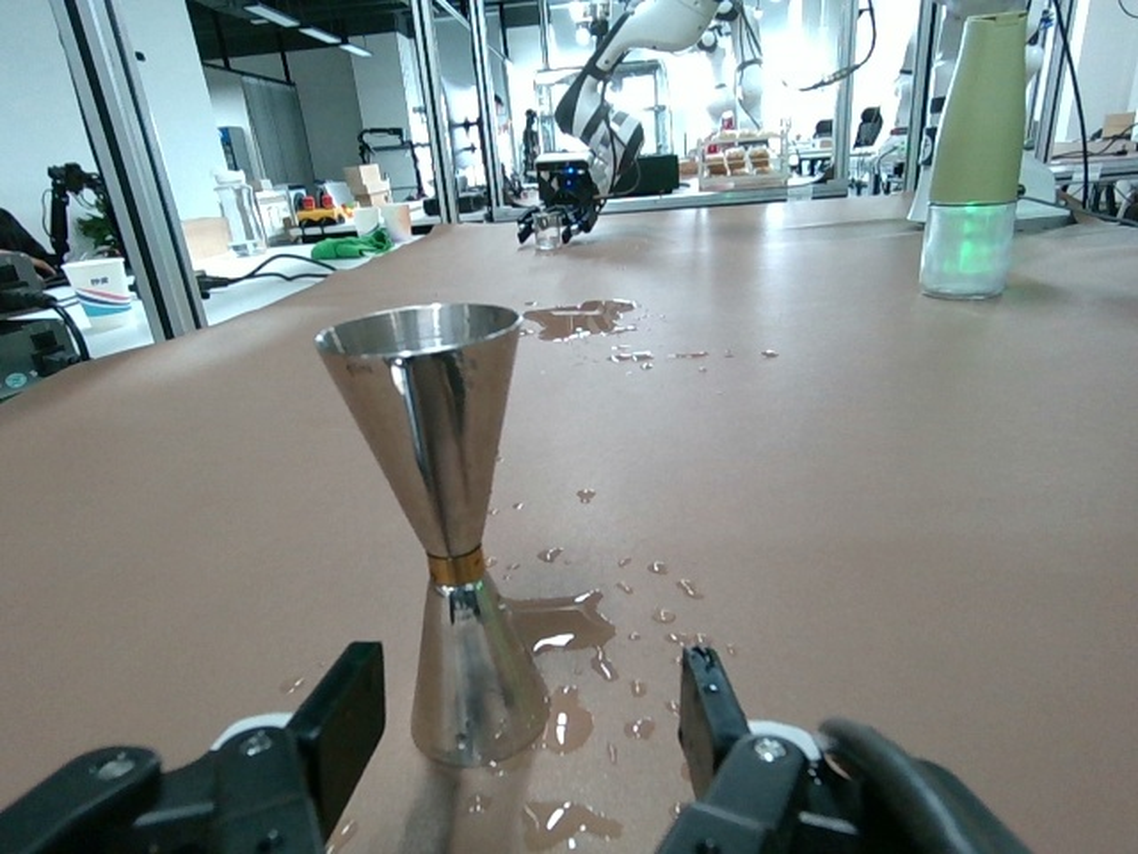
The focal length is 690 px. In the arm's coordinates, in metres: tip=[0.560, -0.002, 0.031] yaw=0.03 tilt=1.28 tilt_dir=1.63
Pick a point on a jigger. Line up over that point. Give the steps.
Jigger: pixel (420, 372)
Going straight down, the gripper lands at: (547, 796)
Error right in the image ~ -0.013 m
Error up in the image ~ 0.008 m
Image right, in the arm's axes = (cos(yaw), sin(yaw)) = (cos(0.03), sin(0.03)) = (1.000, 0.030)
Image up, in the arm's axes = (-sin(yaw), cos(yaw)) = (-0.030, 1.000)
Move = error right * image right + error up * image up = -0.013 * (1.000, 0.030) + 0.008 * (-0.030, 1.000) = (-0.013, 0.008) m
Goal = tip + move = (0.560, -0.002) + (-0.013, 0.008) = (0.547, 0.006) m
Length of the move = sqrt((-0.013)**2 + 0.008**2) = 0.015 m
Lined up to begin with (within 0.02 m)? 0.015 < 0.02, so yes
